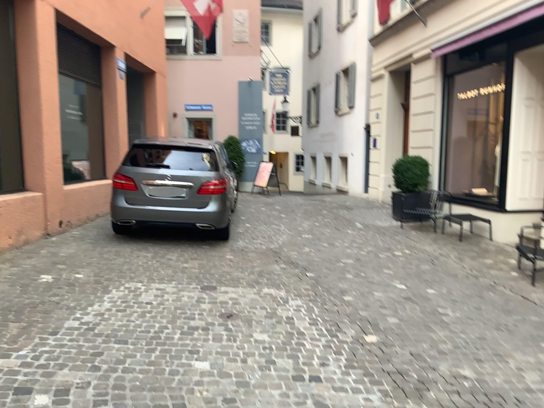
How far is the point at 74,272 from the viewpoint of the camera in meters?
4.84

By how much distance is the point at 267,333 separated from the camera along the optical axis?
145 inches

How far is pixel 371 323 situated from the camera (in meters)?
4.11

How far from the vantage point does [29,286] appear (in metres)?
4.25

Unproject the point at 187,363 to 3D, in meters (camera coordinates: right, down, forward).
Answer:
(-0.55, 1.08, 3.06)

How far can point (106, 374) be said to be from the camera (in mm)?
2809

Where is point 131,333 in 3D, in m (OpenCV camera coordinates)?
(-1.03, 0.99, 3.44)

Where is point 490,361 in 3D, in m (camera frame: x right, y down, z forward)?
(1.75, 1.23, 3.54)

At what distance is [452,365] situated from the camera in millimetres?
3418

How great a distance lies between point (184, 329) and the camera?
11.8 ft

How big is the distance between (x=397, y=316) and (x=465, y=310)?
85 cm

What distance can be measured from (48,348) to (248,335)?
1.44 meters

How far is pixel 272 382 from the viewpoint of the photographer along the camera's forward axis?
291 cm

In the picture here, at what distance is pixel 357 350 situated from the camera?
352cm
